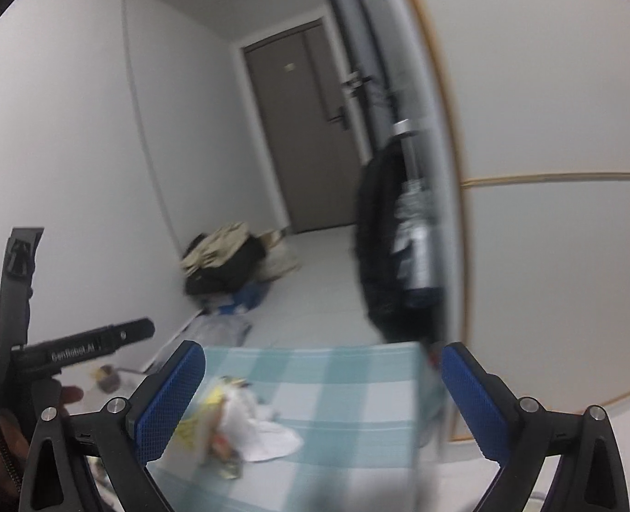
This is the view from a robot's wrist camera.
Depth reading at the trash near (243, 420)?
[A] 12.6 in
[B] 26.7 in
[A] 12.6 in
Depth reading at the surface at (413, 447)?
[A] 5.2 in
[B] 10.3 in
[B] 10.3 in
I need the actual distance from the trash near (243, 420) to the surface at (519, 187), not the on-screen one.
[A] 27.4 in
[B] 17.8 in
[B] 17.8 in
I need to know: is the surface at (274, 403) nearer the camera than the surface at (419, 311) is?
[A] No
[B] Yes
[B] Yes
What's the distance to the surface at (347, 392) from the camera position?
[A] 7.4 in
[B] 3.8 in
[C] 14.7 in
[D] 29.1 in
[C] 14.7 in
